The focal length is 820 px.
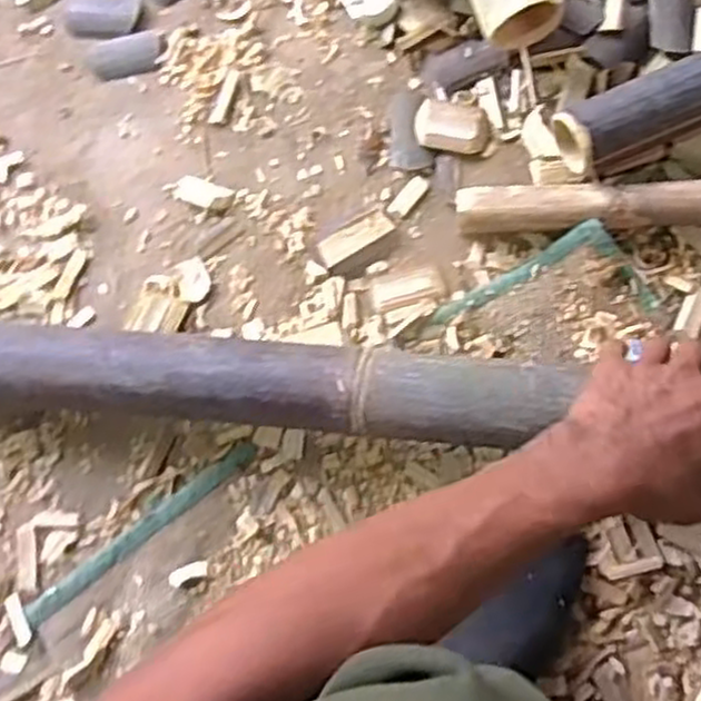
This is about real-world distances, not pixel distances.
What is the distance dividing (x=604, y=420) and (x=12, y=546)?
45.1 cm

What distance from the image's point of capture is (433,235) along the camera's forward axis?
2.161 ft

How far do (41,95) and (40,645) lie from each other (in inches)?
17.50

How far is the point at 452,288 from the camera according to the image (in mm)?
649

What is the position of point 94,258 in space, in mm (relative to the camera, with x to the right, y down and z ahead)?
(-209, -81, 698)

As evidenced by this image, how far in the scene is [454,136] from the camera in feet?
2.15

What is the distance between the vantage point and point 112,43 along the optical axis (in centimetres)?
72.8

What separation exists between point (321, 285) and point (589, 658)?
330 millimetres

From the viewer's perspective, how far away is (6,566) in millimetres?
664

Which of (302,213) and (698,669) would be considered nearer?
(698,669)

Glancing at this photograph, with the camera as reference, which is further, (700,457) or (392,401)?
(392,401)

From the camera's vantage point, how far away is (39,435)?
0.68m

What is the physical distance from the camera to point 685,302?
23.94 inches

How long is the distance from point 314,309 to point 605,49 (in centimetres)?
32.6

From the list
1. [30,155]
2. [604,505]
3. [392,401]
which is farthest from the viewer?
[30,155]

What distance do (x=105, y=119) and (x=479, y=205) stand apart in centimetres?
34.2

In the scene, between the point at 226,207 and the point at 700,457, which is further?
the point at 226,207

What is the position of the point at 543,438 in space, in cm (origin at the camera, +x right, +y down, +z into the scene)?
(10.7, 4.6, 45.2)

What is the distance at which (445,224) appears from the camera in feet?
2.16

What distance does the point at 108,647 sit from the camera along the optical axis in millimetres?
633

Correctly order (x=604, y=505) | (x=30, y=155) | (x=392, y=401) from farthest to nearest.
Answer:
(x=30, y=155) > (x=392, y=401) > (x=604, y=505)

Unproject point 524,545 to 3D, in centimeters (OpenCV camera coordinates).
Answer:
(8.7, 9.1, 41.2)

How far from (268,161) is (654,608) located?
45.1 cm
